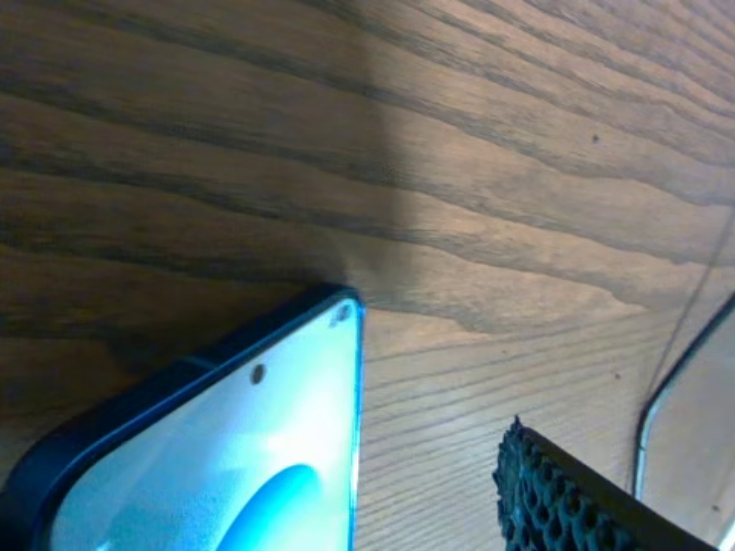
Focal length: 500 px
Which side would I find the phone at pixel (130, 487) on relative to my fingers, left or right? left
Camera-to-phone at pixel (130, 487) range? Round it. 0.07 m
